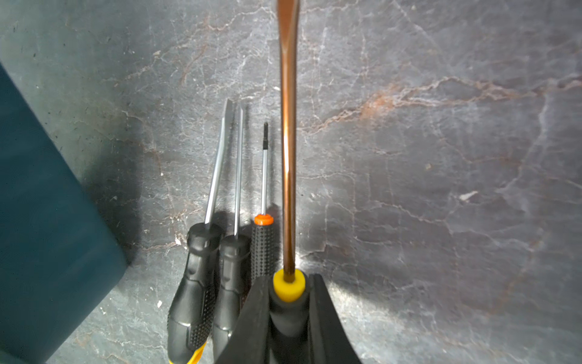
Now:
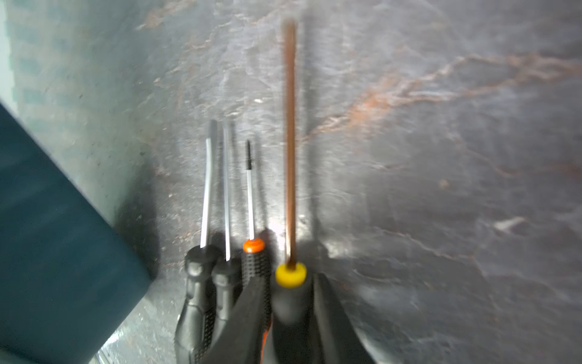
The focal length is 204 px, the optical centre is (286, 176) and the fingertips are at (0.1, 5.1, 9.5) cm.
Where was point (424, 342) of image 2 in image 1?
[406, 288]
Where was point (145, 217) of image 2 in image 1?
[123, 197]
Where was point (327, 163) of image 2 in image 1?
[339, 147]
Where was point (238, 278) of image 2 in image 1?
[246, 251]
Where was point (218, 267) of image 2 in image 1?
[226, 241]
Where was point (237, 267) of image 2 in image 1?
[245, 240]
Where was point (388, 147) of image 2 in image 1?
[389, 138]
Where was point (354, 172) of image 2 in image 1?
[361, 156]
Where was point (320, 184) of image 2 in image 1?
[331, 165]
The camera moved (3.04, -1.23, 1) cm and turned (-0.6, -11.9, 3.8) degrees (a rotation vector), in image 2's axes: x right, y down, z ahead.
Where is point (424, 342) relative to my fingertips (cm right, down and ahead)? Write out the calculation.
In image 1: (406, 288)
Lens distortion: small
Without the rotation = (406, 288) rotated by (0.6, 11.9, -3.8) degrees = (480, 293)
Shift in x = 480 − 424 = 56 px
Pixels from centre = 480 − 286 = 194 px
Depth = (focal length × move right − pixels from centre × move ahead) / shift = (204 × 3.04 − 194 × 1) / 56 = (620.16 − 194) / 56 = 426.16 / 56 = 7.6 cm
Right of the camera ≈ 5.2 cm
Down from the camera ≈ 5.8 cm
From the fingertips = (right, down, depth) − fingertips = (5.2, 5.8, 7.6) − (0.1, 5.1, 9.5) = (5.1, 0.7, -1.9) cm
Between the fingers? no
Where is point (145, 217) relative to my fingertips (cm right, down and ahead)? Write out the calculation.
In image 1: (123, 197)
Lens distortion: small
Without the rotation = (123, 197) rotated by (0.6, 11.9, -3.8) degrees = (185, 200)
Shift in x = 185 − 145 = 40 px
Pixels from centre = 185 − 286 = -101 px
Depth = (focal length × move right − pixels from centre × move ahead) / shift = (204 × 3.04 − (-101) × 1) / 40 = (620.16 − (-101)) / 40 = 721.16 / 40 = 18.0 cm
Right of the camera ≈ -12.5 cm
Down from the camera ≈ 3.3 cm
From the fingertips = (right, down, depth) − fingertips = (-12.5, 3.3, 18.0) − (0.1, 5.1, 9.5) = (-12.6, -1.8, 8.5) cm
Between the fingers? no
